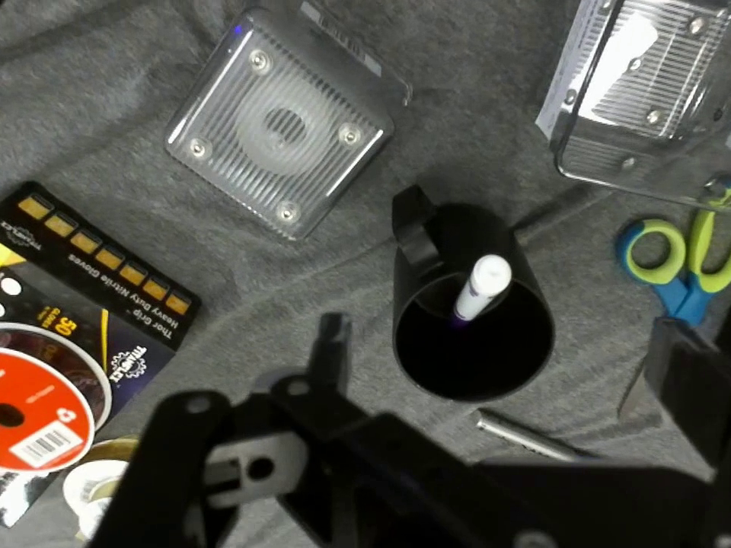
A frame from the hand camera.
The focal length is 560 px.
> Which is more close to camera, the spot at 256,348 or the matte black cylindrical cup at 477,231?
the matte black cylindrical cup at 477,231
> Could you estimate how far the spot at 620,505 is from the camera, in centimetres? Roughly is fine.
8 cm
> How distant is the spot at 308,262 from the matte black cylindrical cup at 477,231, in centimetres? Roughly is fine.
12 cm
